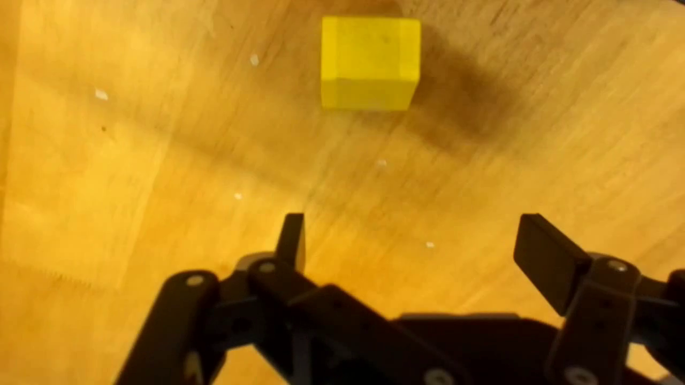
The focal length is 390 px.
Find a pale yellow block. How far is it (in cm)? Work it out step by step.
Location: (370, 44)
Endpoints: (321, 62), (419, 64)
Apparent size = sqrt((419 - 321)^2 + (64 - 62)^2) = 98 px
Physical size: about 4.0 cm
Depth = focal length * physical size / apparent size = 390 * 4.0 / 98 = 15.9 cm
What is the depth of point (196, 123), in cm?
21.0
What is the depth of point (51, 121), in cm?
20.8
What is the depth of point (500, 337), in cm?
8.9
